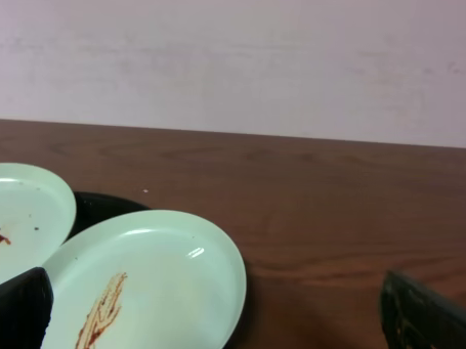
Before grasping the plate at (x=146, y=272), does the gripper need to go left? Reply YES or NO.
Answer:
YES
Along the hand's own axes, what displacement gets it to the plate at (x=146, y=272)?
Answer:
5.9 cm left, 13.1 cm down, 16.5 cm forward
